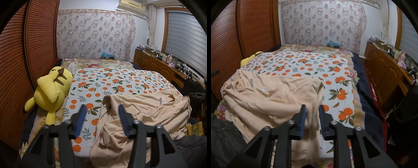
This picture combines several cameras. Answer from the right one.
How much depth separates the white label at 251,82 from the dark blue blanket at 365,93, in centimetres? 33.1 centimeters
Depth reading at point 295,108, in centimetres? 15.0 centimeters
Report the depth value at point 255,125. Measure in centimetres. 14.2 centimeters
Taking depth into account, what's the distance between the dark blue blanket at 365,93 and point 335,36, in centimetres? 177.5 centimeters
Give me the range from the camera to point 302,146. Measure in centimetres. 12.0 centimeters
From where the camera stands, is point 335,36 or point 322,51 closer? point 322,51
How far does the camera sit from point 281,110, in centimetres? 14.9 centimeters
